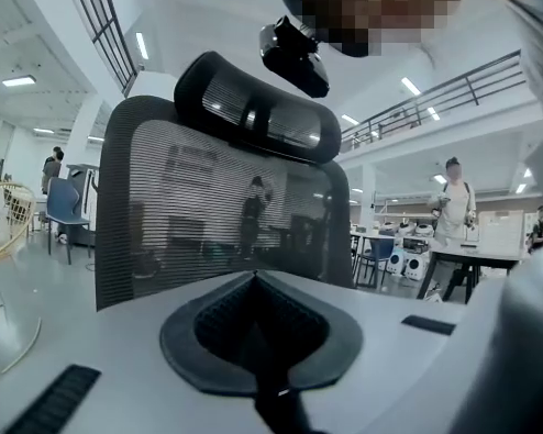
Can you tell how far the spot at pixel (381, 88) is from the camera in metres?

3.85 metres

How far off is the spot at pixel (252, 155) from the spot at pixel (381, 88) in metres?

6.40 metres

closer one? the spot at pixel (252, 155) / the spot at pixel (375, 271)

the spot at pixel (252, 155)

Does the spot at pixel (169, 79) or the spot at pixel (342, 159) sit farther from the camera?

the spot at pixel (342, 159)

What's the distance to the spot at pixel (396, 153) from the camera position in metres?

2.81 metres

